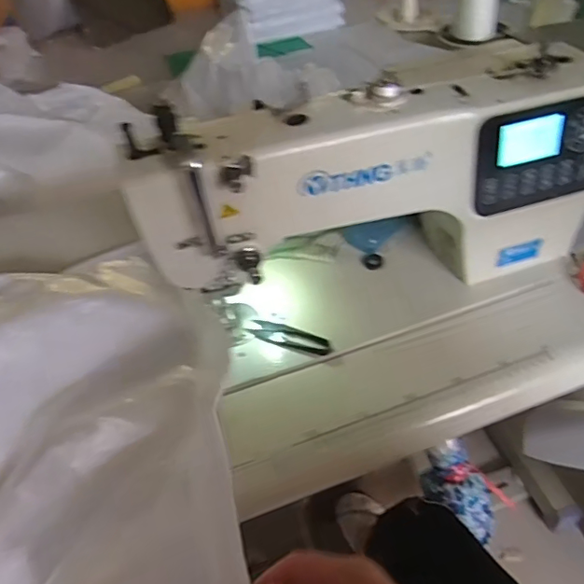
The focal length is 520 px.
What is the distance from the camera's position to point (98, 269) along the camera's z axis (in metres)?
0.656

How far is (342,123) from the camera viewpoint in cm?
44.6

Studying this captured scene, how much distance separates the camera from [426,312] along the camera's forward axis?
1.960 feet

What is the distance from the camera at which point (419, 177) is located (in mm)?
473

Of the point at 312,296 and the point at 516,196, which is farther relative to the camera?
the point at 312,296

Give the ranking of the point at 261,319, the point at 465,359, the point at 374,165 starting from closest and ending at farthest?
1. the point at 374,165
2. the point at 465,359
3. the point at 261,319

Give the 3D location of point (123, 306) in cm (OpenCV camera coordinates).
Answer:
(-18.5, 1.5, 60.7)

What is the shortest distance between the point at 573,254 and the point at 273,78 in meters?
1.365

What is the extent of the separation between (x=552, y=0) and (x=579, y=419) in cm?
65.8

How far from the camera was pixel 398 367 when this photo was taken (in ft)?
1.744

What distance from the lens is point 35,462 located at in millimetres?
477

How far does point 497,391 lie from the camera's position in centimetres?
50.6

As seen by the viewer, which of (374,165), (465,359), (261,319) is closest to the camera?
(374,165)

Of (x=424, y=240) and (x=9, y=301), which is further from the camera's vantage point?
(x=424, y=240)

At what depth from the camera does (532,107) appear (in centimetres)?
44.6

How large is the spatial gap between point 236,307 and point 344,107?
264 millimetres

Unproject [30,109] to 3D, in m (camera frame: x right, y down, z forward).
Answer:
(-0.790, -0.561, 1.670)

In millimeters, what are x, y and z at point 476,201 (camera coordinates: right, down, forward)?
(182, -90, 495)

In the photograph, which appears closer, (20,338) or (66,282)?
(20,338)

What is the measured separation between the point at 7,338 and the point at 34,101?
1.411 m

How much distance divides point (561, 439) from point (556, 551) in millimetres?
324

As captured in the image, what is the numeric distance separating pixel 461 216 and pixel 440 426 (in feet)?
0.678

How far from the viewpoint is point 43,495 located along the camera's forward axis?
0.458m
